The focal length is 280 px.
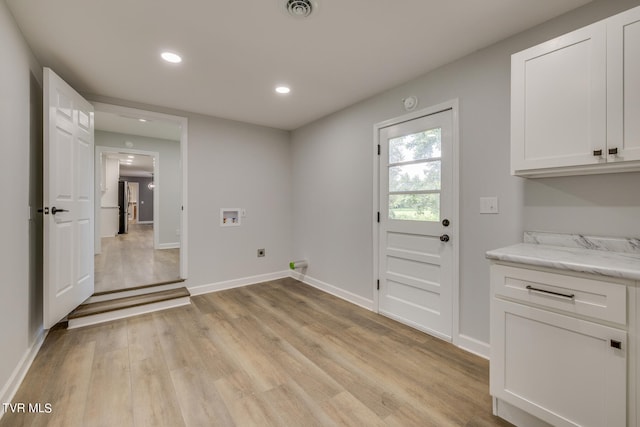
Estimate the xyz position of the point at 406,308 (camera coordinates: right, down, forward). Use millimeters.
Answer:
(859, 943, 2744)

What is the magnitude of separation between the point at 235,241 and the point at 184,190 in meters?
0.97

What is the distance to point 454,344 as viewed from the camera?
7.60ft

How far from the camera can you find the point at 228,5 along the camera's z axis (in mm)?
1692

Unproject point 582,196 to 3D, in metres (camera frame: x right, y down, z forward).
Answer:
(1.60, -0.10, 1.69)

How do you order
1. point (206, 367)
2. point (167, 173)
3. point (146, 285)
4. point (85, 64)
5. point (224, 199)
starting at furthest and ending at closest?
point (167, 173) > point (224, 199) > point (146, 285) > point (85, 64) > point (206, 367)

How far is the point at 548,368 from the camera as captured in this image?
133cm

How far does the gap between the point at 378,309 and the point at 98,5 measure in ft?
10.9

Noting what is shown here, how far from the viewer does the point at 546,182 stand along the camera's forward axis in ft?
5.96

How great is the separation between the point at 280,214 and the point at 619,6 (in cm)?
388

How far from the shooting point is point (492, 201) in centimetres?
208

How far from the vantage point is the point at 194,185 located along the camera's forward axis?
143 inches

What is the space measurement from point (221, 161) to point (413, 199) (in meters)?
2.63

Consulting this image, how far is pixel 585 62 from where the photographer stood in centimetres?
145

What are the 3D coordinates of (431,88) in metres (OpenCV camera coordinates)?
(1.00, -1.12, 2.48)

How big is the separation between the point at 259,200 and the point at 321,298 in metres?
1.74

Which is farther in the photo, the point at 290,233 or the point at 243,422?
the point at 290,233

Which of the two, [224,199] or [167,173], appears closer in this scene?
[224,199]

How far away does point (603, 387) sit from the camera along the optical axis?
3.86ft

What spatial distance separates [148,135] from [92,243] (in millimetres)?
3340

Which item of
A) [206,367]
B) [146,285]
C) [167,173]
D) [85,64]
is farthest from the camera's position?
[167,173]

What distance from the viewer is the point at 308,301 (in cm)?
338

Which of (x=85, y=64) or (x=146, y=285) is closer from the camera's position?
(x=85, y=64)
